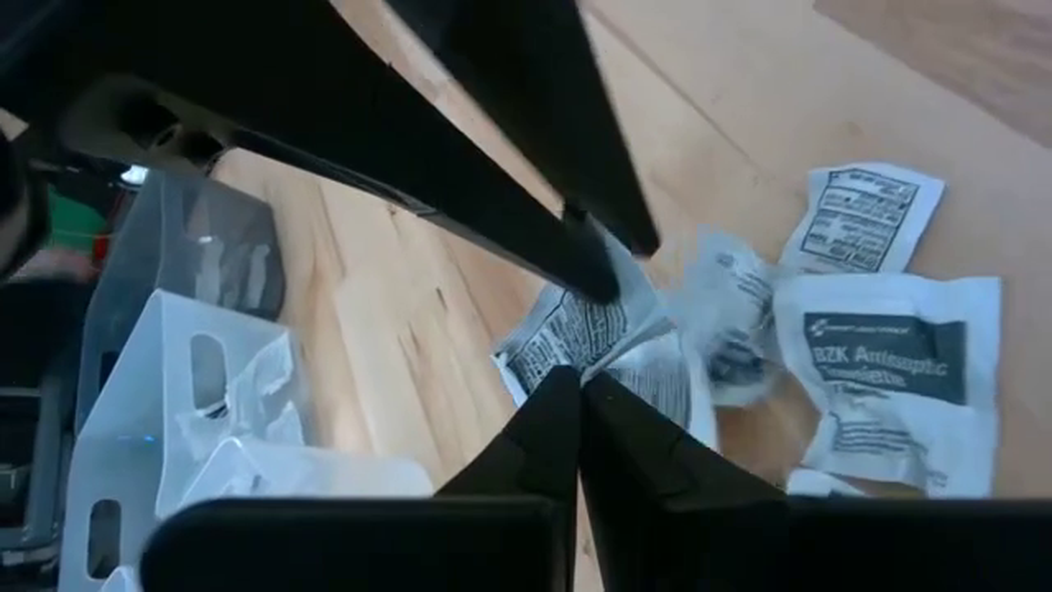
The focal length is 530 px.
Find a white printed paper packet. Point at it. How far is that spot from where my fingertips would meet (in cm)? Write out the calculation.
Where the fingertips would meet: pixel (578, 394), depth ≈ 11.0 cm
White printed paper packet: pixel (872, 198), depth ≈ 13.8 cm
Ahead = object depth - fingertip depth = 13.8 - 11.0 = 2.8 cm
Right of the fingertips ≈ 7.9 cm
Down from the fingertips ≈ -4.6 cm
Distance = √(ahead² + right² + down²) = √(2.8² + 7.9² + (-4.6)²) = 9.6 cm
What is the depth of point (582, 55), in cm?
8.1
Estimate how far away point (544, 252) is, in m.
0.090
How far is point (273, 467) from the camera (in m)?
0.193
